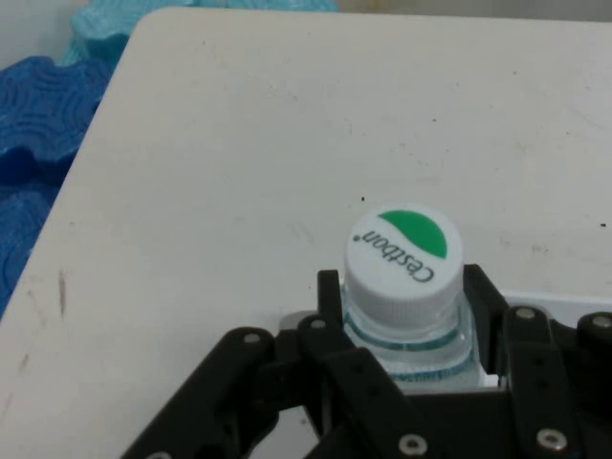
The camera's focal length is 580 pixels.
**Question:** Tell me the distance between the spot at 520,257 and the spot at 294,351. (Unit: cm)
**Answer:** 25.9cm

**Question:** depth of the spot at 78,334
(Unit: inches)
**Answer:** 14.1in

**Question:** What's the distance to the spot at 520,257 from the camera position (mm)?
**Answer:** 366mm

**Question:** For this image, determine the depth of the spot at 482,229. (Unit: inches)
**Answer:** 14.9in

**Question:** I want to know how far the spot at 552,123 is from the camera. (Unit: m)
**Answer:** 0.424m

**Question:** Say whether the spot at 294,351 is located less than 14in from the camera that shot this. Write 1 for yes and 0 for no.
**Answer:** 1

